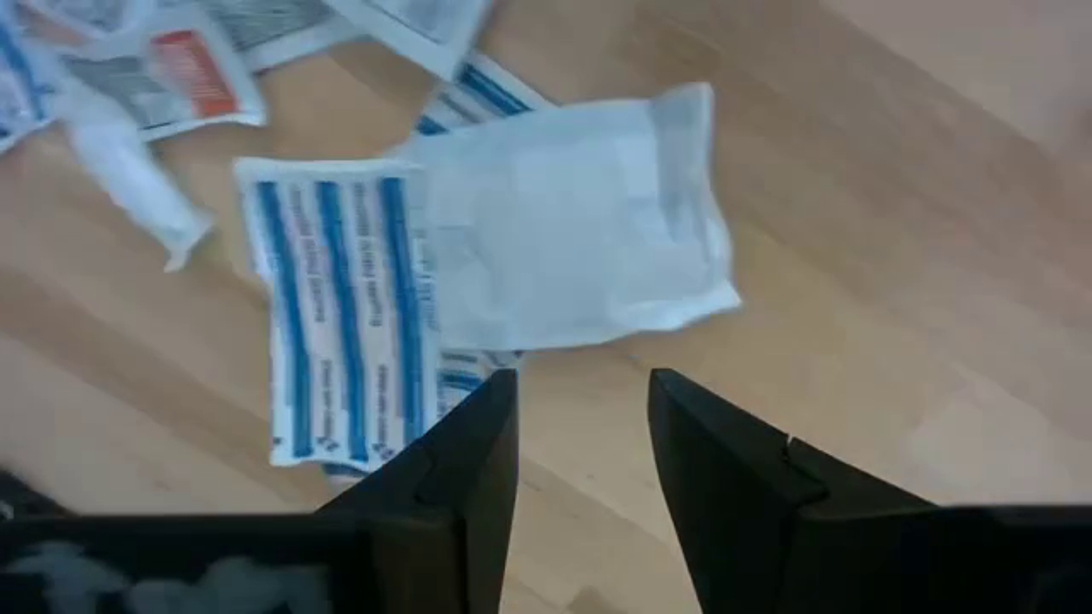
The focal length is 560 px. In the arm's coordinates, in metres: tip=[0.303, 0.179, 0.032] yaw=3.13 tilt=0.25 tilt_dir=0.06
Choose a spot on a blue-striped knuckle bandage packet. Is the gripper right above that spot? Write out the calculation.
Blue-striped knuckle bandage packet: at (331, 212)
Going straight down, the gripper lands at: (620, 330)
Error right in the picture ≈ -0.077 m
Error up in the picture ≈ 0.026 m
Picture right, in the arm's axes = (cos(yaw), sin(yaw)) = (cos(3.13), sin(3.13)) = (-1.000, 0.012)
Picture up, in the arm's axes = (-sin(yaw), cos(yaw)) = (-0.012, -1.000)
Move = error right × picture right + error up × picture up = -0.077 × (-1.000, 0.012) + 0.026 × (-0.012, -1.000) = (0.077, -0.027) m
Goal = tip + move = (0.303, 0.179) + (0.077, -0.027) = (0.380, 0.152) m
Distance to move = √(0.077² + (-0.027)²) = 0.082 m
Lined up (within 0.02 m)? 0.082 ≥ 0.02, so no
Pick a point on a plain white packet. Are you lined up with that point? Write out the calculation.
Plain white packet: at (582, 244)
Going straight down, the gripper lands at: (620, 330)
Error right in the picture ≈ -0.010 m
Error up in the picture ≈ 0.022 m
Picture right, in the arm's axes = (cos(yaw), sin(yaw)) = (cos(3.13), sin(3.13)) = (-1.000, 0.012)
Picture up, in the arm's axes = (-sin(yaw), cos(yaw)) = (-0.012, -1.000)
Move = error right × picture right + error up × picture up = -0.010 × (-1.000, 0.012) + 0.022 × (-0.012, -1.000) = (0.010, -0.022) m
Goal = tip + move = (0.303, 0.179) + (0.010, -0.022) = (0.313, 0.157) m
Distance to move = √(0.010² + (-0.022)²) = 0.024 m
Lined up (within 0.02 m)? 0.024 ≥ 0.02, so no
